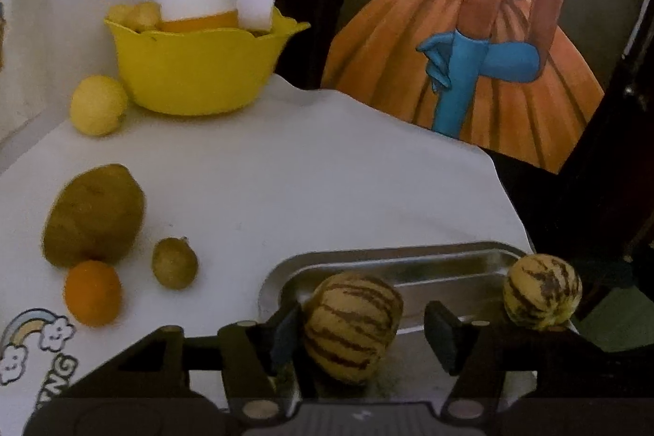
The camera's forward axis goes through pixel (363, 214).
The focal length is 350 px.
[request] Determine the vector, in centimeters, from the camera's origin to the striped cream-and-brown melon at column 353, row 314, with components along x right, y down, z forward.
[reply] (-0.4, 3.8, 14.3)
[request] Can you work out the 3D position of the lemon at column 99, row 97 relative to the camera? Please use x right, y down, z forward and give the numbers in centimeters.
[reply] (-22.6, -10.8, 22.3)
